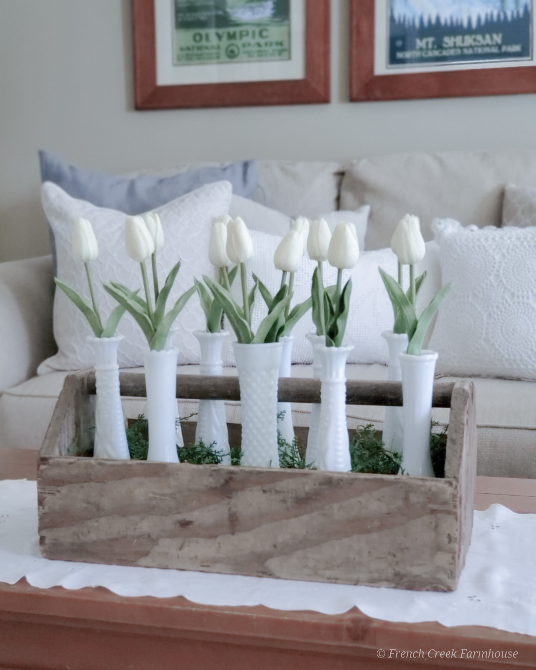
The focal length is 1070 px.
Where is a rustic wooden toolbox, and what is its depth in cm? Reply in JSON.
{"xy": [259, 502], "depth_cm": 128.7}
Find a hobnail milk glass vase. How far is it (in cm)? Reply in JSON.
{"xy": [212, 408], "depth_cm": 144.8}
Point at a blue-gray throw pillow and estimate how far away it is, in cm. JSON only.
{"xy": [139, 186], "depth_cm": 260.8}
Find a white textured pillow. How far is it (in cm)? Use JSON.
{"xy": [360, 301], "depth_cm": 230.1}
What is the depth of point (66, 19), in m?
3.14
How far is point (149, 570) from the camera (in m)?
1.32
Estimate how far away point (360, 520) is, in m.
1.27
